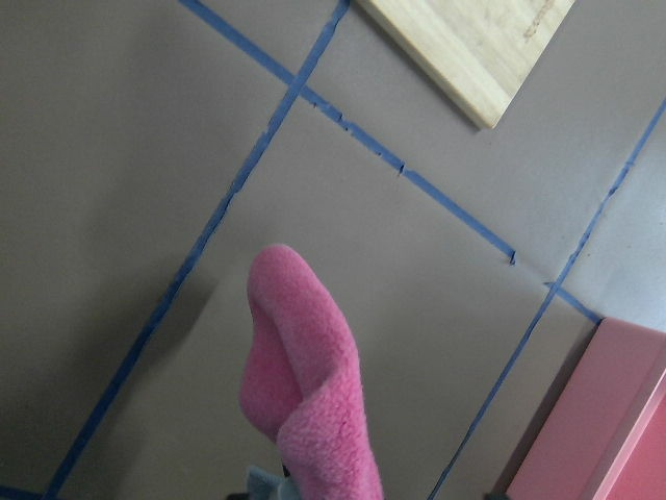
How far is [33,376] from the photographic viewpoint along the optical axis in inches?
14.49

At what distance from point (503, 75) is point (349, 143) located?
169 millimetres

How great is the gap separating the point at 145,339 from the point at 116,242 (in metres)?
0.084

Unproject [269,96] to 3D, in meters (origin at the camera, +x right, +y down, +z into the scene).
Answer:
(-0.052, -0.127, 0.393)

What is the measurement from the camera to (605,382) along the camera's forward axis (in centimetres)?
58.5

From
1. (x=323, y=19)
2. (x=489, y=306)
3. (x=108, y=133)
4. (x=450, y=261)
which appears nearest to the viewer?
(x=108, y=133)

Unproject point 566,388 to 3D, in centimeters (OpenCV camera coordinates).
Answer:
(30.2, 17.5, 62.6)

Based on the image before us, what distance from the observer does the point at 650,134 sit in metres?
0.588

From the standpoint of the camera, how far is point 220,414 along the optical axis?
439mm

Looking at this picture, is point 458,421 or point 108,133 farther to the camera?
point 458,421

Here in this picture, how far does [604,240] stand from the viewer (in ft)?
1.961

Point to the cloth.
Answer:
(307, 376)

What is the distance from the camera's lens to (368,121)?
434 mm

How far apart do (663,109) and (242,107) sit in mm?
518

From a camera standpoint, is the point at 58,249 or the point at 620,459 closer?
the point at 58,249

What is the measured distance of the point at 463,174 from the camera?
0.489 m

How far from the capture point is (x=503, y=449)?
1.999 ft

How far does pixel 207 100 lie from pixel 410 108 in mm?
184
